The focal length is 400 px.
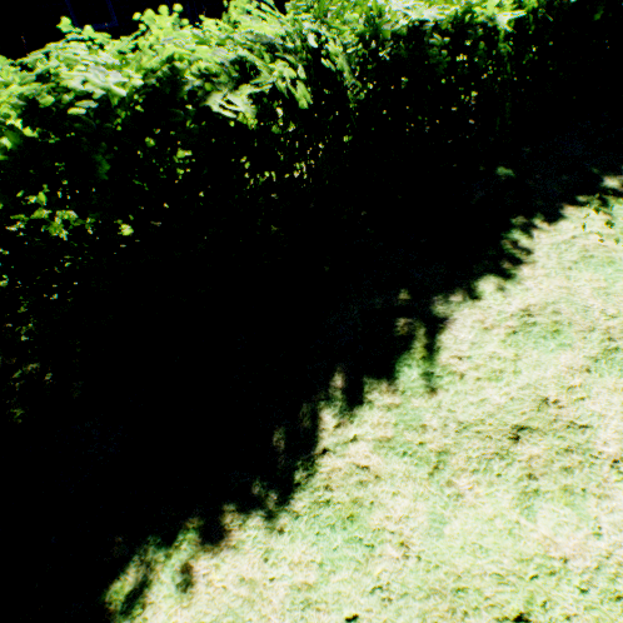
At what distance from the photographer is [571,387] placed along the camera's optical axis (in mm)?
3465

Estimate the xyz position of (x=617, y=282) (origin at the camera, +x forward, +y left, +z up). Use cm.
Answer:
(421, -331, 32)

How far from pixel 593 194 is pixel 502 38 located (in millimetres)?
2500

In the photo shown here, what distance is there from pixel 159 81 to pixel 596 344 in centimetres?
445

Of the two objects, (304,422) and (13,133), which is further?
(304,422)

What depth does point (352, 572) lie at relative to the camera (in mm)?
2803

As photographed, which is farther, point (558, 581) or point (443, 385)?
point (443, 385)

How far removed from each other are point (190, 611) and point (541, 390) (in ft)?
10.3

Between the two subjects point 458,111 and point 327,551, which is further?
point 458,111

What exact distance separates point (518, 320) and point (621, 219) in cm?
266

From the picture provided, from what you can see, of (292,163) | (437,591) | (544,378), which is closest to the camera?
(437,591)

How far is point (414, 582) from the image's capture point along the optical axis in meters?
2.76

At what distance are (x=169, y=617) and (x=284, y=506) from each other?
37.7 inches

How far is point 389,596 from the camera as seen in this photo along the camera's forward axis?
271 cm

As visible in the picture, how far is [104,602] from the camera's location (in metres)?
2.80

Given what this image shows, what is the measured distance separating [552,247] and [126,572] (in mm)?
5214

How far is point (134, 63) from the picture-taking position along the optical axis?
2740 millimetres

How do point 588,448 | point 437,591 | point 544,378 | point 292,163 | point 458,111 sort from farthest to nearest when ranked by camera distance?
1. point 458,111
2. point 292,163
3. point 544,378
4. point 588,448
5. point 437,591

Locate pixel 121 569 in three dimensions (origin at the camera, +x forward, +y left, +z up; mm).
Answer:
(2897, 1303, -1780)

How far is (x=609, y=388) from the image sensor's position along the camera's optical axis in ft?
11.2

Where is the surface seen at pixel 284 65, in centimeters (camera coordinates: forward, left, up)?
(321, 21, 203)

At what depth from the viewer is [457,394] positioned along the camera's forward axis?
3.58m

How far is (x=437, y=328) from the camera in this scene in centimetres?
393
